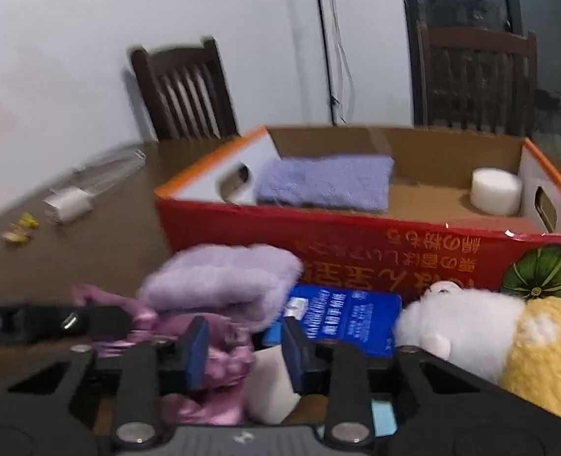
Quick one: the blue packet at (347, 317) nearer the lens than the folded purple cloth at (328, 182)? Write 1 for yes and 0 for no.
1
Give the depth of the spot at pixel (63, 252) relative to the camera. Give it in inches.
approximately 14.6 inches
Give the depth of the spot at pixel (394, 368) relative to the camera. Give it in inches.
approximately 3.4 inches
